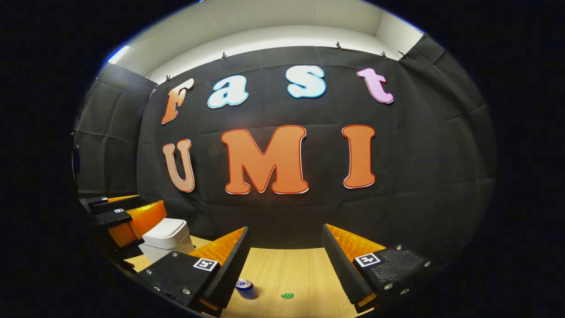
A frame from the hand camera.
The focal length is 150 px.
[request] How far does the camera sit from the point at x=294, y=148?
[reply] 52.5 centimeters
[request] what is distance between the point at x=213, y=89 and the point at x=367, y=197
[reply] 97.7 centimeters
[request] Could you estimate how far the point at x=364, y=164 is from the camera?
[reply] 50.3 centimeters
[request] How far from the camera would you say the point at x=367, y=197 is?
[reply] 50.7 centimeters
